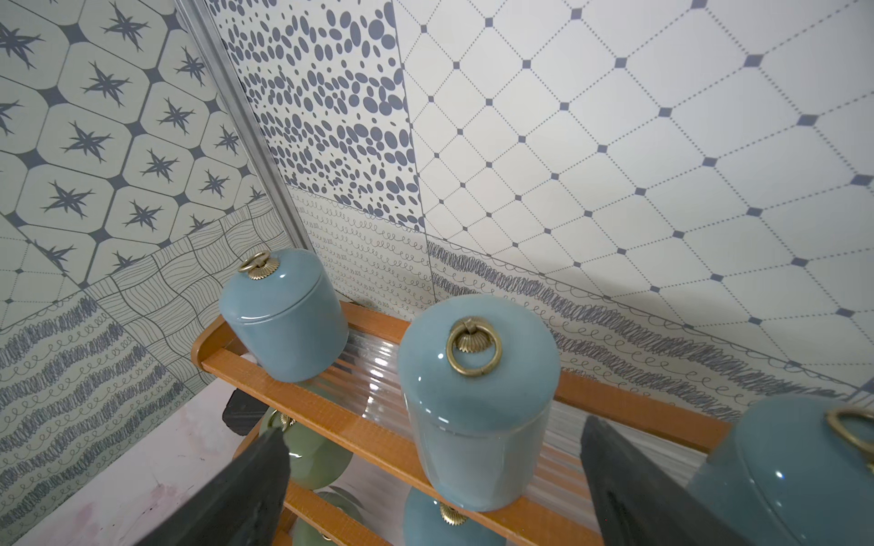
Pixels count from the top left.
Please state the horizontal and vertical adjustment that aligns the gripper's axis with the light blue tea canister at (784, 480). I need it in inches. Digits only. Use signs: + is right and up.
Answer:
[+4.8, -0.9]
lateral delta fingertips to the light blue glossy ceramic canister at (478, 355)
I need it in inches. Digits only. Positive means right.
Answer:
+0.8
What's the approach-axis offset to the light blue glossy ceramic canister at (478, 355) from the fingertips in inches? Digits only.
Answer:
1.7
